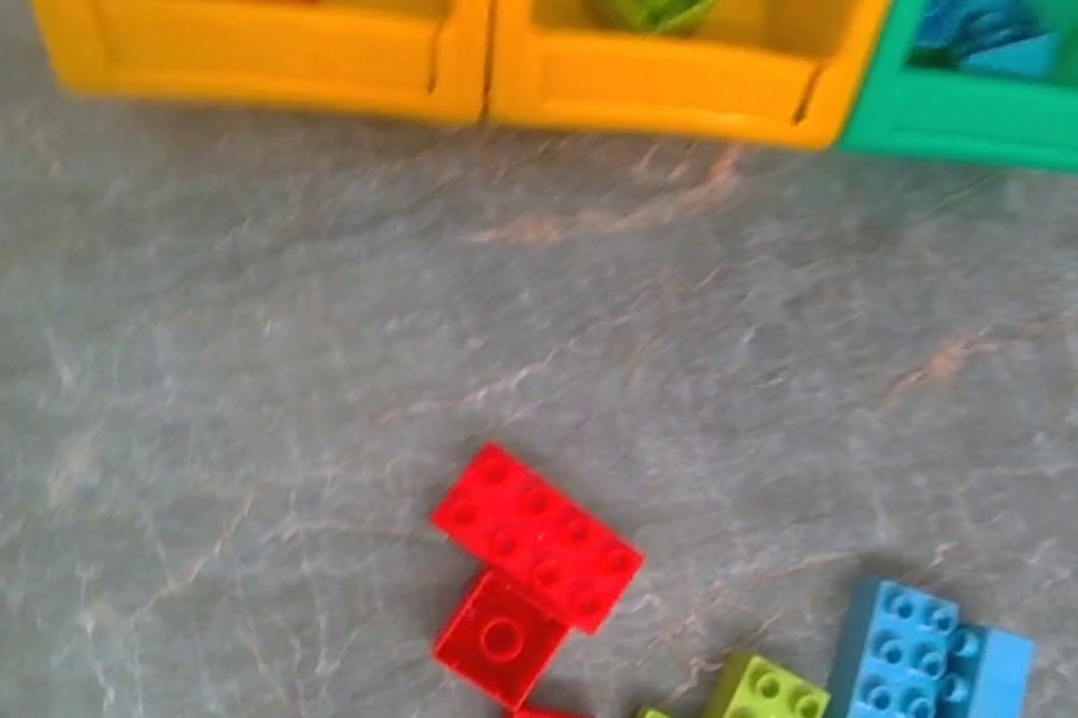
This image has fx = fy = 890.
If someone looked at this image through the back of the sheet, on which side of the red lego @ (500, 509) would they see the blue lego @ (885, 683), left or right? Left
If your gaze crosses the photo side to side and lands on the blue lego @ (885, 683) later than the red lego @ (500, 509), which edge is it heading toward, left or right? Right
